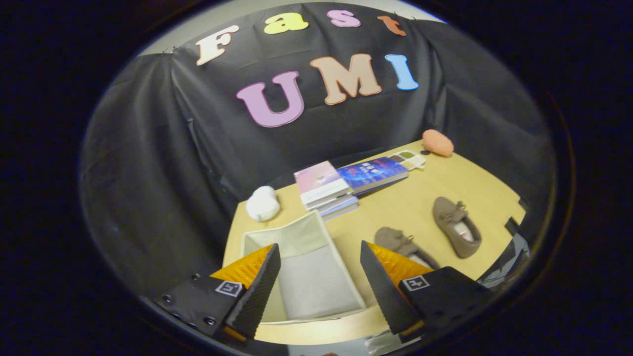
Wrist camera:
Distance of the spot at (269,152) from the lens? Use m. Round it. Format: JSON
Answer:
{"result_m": 0.84}
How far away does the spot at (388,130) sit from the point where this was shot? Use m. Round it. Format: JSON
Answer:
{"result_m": 0.87}
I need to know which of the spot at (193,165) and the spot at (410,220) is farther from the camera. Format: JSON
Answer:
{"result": "spot at (193,165)"}
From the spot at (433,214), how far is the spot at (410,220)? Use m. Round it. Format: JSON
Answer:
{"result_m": 0.08}
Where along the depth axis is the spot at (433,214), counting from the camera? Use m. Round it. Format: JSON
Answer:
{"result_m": 0.40}
